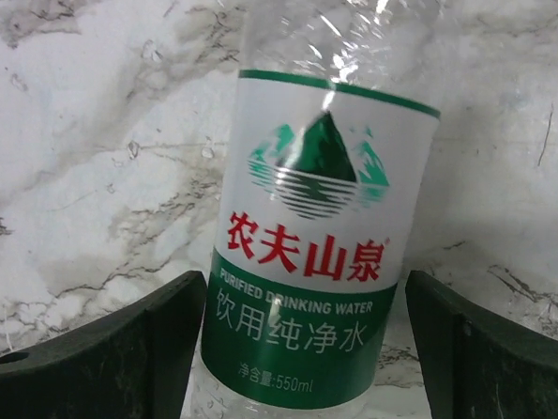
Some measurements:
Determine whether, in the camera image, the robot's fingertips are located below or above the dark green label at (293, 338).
Above
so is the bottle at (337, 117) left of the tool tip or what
Nope
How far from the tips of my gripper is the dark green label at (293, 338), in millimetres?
35mm
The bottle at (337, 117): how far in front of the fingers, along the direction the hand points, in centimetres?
0.7cm
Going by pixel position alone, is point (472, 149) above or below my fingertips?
Above
